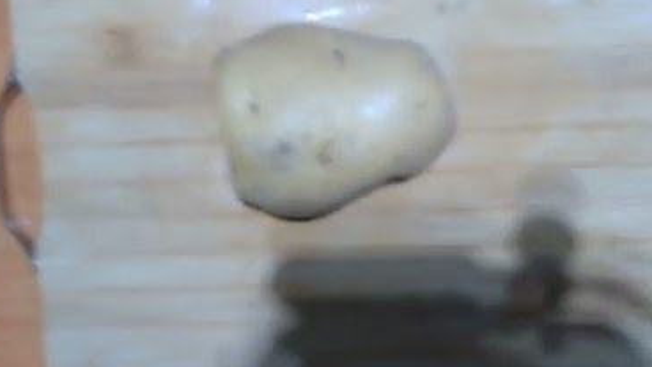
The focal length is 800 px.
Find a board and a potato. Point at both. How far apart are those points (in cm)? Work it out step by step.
Board: pixel (496, 277), depth ≈ 40.9 cm
Potato: pixel (333, 96), depth ≈ 34.0 cm
Offset in the image plane ≈ 12.0 cm
Depth offset = 40.9 - 34.0 = 6.9 cm
Straight-line distance = √(offset in the image plane² + depth offset²) = √(12.0² + 6.9²) = 13.8 cm
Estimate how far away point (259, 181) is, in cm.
35.3
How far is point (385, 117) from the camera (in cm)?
34.0
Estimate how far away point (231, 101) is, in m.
0.349
